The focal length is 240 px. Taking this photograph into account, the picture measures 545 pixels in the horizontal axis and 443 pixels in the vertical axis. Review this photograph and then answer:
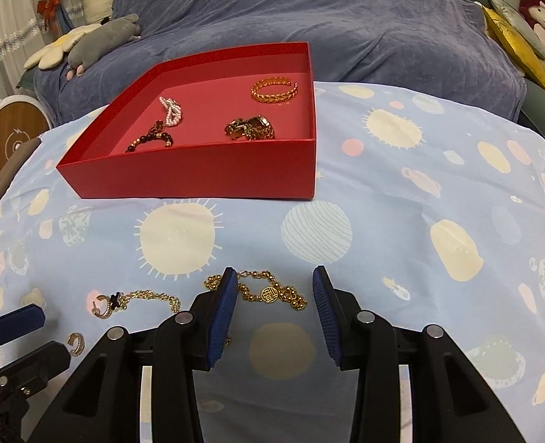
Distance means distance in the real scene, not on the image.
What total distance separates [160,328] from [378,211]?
0.148m

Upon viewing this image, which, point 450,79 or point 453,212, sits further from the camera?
point 450,79

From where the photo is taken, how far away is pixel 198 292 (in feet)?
0.442

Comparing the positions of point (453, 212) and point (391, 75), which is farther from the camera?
point (391, 75)

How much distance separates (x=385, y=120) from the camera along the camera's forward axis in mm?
219

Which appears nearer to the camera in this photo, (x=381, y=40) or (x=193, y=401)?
(x=193, y=401)

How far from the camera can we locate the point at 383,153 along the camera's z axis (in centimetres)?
18.7

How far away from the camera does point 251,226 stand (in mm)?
157

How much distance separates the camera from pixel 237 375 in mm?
106

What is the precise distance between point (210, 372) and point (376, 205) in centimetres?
15.1

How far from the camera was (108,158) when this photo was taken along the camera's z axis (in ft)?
0.468

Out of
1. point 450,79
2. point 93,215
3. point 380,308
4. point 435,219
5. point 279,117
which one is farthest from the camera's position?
point 450,79

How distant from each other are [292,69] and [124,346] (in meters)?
0.350

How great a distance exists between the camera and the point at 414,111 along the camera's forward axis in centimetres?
23.1

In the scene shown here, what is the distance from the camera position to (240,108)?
24.6 cm

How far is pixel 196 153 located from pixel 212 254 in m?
0.064

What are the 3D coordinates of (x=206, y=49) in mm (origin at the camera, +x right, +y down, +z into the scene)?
(-210, -534, 582)

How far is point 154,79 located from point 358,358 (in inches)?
16.04

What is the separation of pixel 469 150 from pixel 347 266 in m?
0.205

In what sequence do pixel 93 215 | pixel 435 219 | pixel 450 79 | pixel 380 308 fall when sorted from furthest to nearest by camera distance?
1. pixel 450 79
2. pixel 93 215
3. pixel 435 219
4. pixel 380 308

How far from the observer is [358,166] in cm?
18.0

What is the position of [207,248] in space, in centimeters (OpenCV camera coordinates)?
(-4.2, 1.8, 15.1)

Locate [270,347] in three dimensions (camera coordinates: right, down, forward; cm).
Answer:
(-0.1, 6.7, 11.4)
